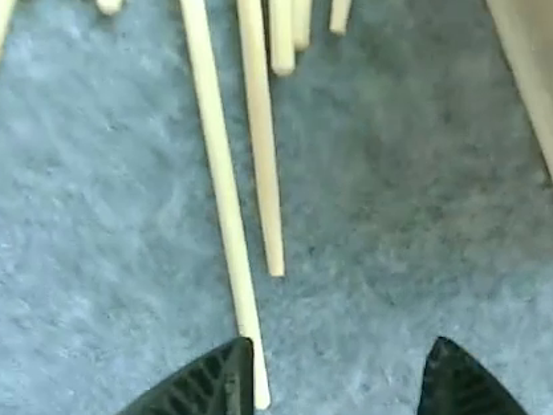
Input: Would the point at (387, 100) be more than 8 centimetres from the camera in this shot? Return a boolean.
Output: true
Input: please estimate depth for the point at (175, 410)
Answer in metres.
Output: approximately 0.102 metres
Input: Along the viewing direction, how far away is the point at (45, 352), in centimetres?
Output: approximately 17.3 centimetres
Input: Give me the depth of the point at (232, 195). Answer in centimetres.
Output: approximately 16.3 centimetres
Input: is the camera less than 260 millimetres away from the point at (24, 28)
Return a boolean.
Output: true
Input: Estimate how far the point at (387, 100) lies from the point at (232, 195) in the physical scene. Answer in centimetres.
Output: approximately 4.9 centimetres
